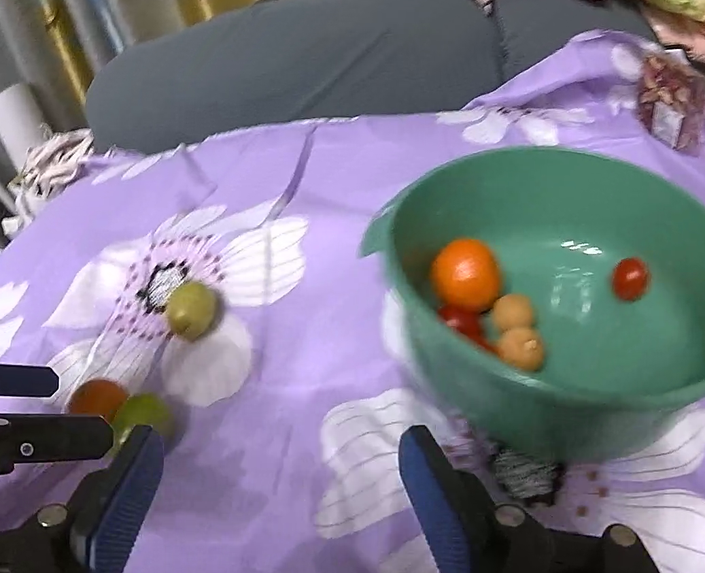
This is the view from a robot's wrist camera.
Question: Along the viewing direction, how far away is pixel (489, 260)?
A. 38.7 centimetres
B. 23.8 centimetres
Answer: B

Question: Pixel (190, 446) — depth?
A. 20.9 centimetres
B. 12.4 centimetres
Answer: A

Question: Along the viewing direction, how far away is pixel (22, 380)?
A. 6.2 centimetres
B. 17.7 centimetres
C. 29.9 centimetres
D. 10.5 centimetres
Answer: B

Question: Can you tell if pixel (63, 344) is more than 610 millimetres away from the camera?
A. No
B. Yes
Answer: A

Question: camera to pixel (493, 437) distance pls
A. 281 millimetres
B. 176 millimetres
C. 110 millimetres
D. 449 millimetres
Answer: B

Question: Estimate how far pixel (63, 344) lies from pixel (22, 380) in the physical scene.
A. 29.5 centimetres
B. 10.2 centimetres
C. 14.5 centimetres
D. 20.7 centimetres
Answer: B

